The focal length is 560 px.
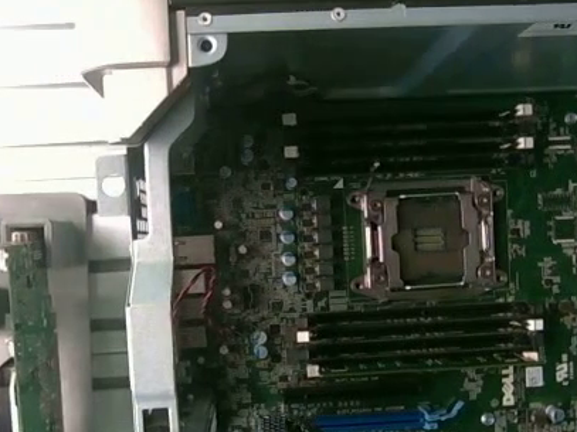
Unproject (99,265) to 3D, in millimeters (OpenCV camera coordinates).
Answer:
(-126, 33, 366)

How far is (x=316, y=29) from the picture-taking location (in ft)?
0.71

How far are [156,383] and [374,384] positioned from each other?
0.19 metres

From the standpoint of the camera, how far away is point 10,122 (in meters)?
0.37

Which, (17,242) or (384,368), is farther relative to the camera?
(384,368)

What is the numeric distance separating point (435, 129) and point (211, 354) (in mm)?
203

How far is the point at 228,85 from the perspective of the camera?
1.016ft

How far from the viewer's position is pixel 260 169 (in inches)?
14.15

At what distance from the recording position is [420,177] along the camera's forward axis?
367 millimetres

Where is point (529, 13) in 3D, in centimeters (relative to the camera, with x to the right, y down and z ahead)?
(9.2, -7.7, 22.2)

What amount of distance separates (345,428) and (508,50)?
0.786ft

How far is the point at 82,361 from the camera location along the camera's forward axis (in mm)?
359

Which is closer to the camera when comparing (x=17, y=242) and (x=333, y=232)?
(x=17, y=242)

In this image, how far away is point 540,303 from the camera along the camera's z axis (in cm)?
36.5

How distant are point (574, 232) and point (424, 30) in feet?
0.70

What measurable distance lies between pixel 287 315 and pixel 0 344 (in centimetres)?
19.1

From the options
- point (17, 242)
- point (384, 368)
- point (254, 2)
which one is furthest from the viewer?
point (384, 368)

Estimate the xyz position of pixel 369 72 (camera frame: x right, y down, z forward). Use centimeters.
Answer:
(4.4, -7.9, 31.8)

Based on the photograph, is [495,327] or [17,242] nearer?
[17,242]

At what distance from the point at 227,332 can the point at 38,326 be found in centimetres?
11.2

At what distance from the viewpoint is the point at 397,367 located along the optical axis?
1.165 feet

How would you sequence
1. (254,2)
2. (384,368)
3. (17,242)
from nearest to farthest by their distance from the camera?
(254,2), (17,242), (384,368)

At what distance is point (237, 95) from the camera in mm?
333
